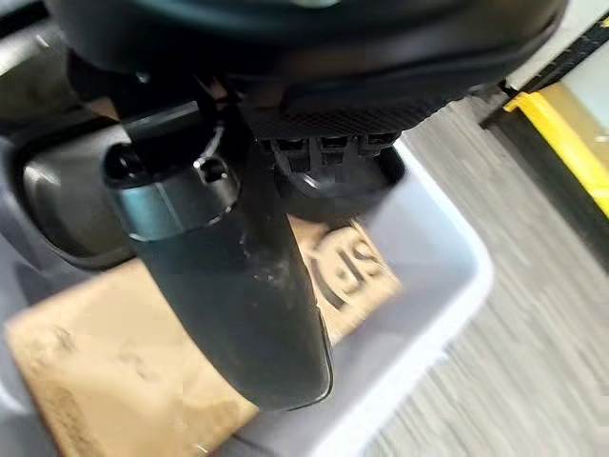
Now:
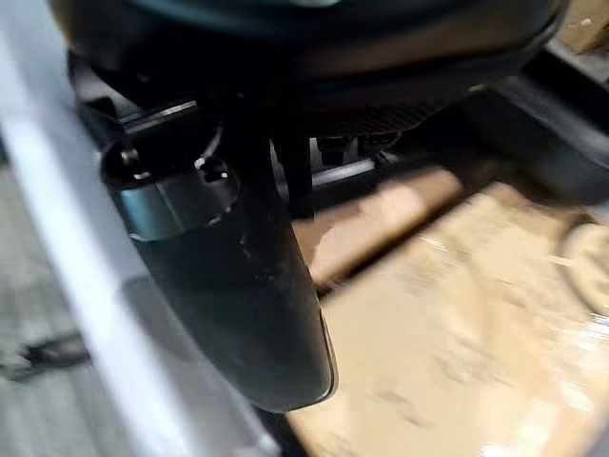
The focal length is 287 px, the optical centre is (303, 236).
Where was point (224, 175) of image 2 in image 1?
on the gripper
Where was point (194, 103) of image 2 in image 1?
on the gripper
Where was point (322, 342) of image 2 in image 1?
on the gripper
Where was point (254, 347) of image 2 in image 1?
on the gripper
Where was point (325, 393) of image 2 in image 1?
on the gripper
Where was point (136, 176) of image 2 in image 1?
on the gripper
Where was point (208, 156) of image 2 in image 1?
on the gripper
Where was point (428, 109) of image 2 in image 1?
on the gripper
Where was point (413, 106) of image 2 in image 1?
on the gripper
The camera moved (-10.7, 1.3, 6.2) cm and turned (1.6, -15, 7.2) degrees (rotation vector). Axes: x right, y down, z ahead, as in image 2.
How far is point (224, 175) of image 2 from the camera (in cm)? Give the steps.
Match in image 1: it moves with the camera, so can't triangulate
Estimated depth ≈ 5.3 cm
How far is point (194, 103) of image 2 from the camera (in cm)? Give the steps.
Match in image 1: it moves with the camera, so can't triangulate
Estimated depth ≈ 5.3 cm
